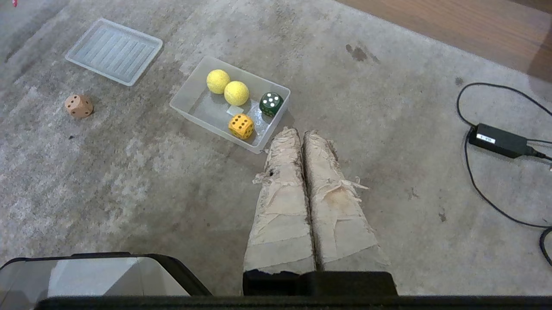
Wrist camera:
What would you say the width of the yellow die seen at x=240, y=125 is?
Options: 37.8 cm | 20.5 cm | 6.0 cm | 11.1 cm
6.0 cm
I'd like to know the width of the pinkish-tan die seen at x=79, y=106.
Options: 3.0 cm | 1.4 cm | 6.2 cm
6.2 cm
